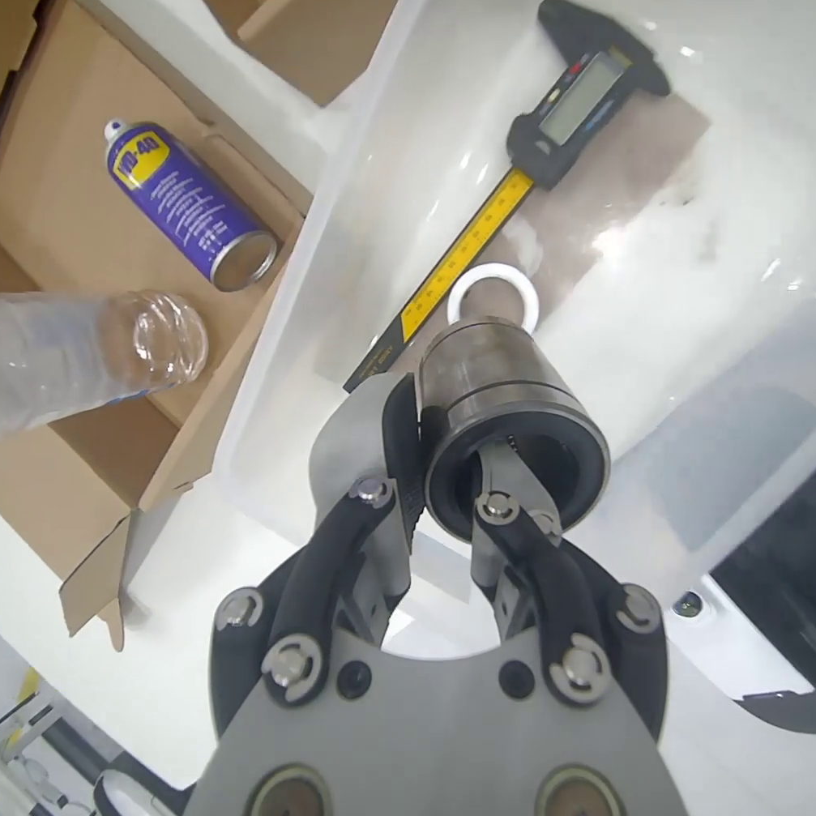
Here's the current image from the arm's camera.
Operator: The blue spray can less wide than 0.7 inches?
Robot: no
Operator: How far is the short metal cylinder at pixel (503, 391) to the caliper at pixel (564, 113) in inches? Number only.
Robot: 6.0
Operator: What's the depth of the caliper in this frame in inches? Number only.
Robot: 6.9
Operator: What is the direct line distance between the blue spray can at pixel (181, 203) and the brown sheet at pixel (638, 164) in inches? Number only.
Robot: 9.4
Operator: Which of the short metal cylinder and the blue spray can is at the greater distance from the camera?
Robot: blue spray can
